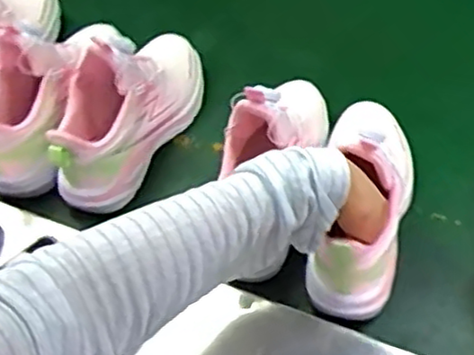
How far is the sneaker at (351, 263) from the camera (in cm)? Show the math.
Opposite edges: (382, 105), (343, 319)
Physical size across the view: about 20.8 cm
Apparent size = sqrt((382 - 343)^2 + (319 - 105)^2) = 218 px
Focal length: about 670 px
Depth = focal length * physical size / apparent size = 670 * 20.8 / 218 = 63.9 cm
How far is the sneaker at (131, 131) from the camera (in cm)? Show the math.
Opposite edges: (165, 34), (88, 212)
Physical size across the view: about 21.2 cm
Apparent size = sqrt((165 - 88)^2 + (212 - 34)^2) = 194 px
Depth = focal length * physical size / apparent size = 670 * 21.2 / 194 = 73.2 cm
